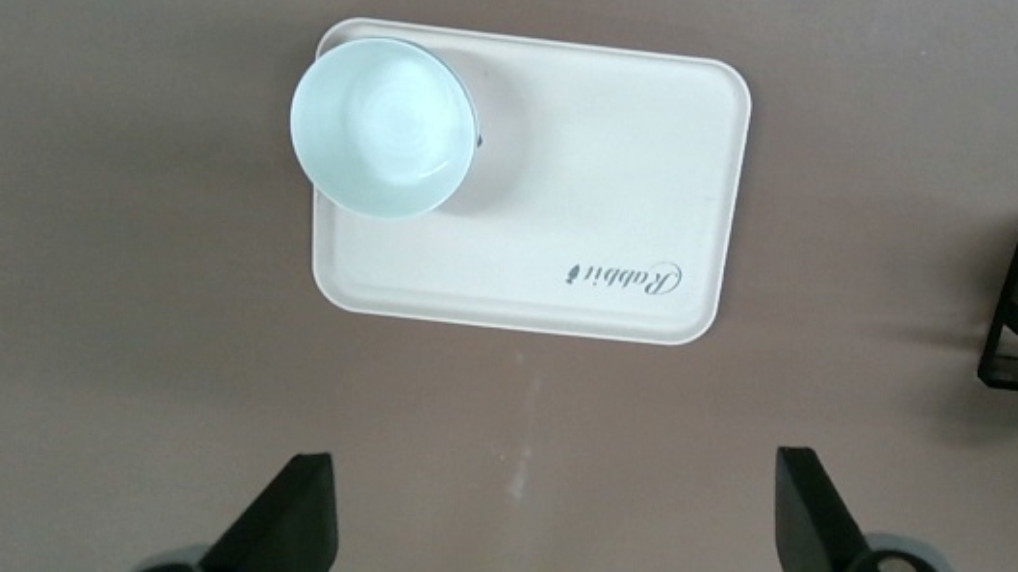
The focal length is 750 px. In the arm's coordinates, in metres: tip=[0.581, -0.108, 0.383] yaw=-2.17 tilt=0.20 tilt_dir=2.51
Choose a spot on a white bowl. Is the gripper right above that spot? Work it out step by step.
White bowl: at (383, 116)
Going straight down, the gripper lands at: (594, 115)
Error right in the image ≈ -0.146 m
Error up in the image ≈ 0.006 m
Image right, in the arm's axes = (cos(yaw), sin(yaw)) = (cos(-2.17), sin(-2.17)) = (-0.564, -0.826)
Image up, in the arm's axes = (-sin(yaw), cos(yaw)) = (0.826, -0.564)
Move = error right × image right + error up × image up = -0.146 × (-0.564, -0.826) + 0.006 × (0.826, -0.564) = (0.087, 0.117) m
Target = tip + move = (0.581, -0.108) + (0.087, 0.117) = (0.668, 0.009) m
Distance to move = √(0.087² + 0.117²) = 0.146 m
Lined up (within 0.02 m)? 0.146 ≥ 0.02, so no
